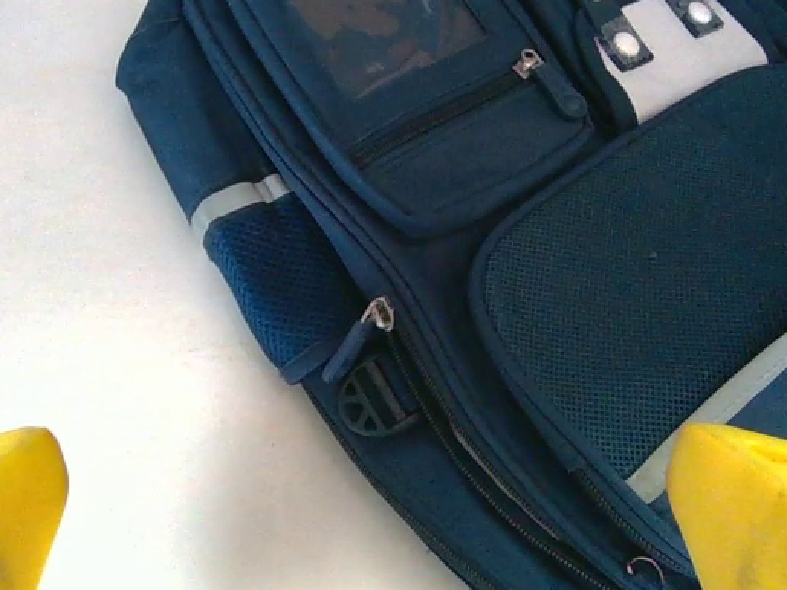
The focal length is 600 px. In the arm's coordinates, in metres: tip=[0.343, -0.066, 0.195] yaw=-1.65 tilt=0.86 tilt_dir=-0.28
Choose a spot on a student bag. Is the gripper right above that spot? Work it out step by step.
Student bag: pixel (477, 175)
Spot straight below the gripper: (268, 471)
Gap right in the picture ≈ 0.073 m
Gap up in the picture ≈ 0.112 m
Picture right, in the arm's axes = (cos(yaw), sin(yaw)) = (cos(-1.65), sin(-1.65)) = (-0.079, -0.997)
Picture up, in the arm's axes = (-sin(yaw), cos(yaw)) = (0.997, -0.079)
Move = gap right · picture right + gap up · picture up = 0.073 · (-0.079, -0.997) + 0.112 · (0.997, -0.079) = (0.106, -0.082) m
Target = tip + move = (0.343, -0.066) + (0.106, -0.082) = (0.449, -0.148) m
Length of the move = √(0.106² + (-0.082)²) = 0.134 m
Lined up (within 0.02 m)? 0.134 ≥ 0.02, so no
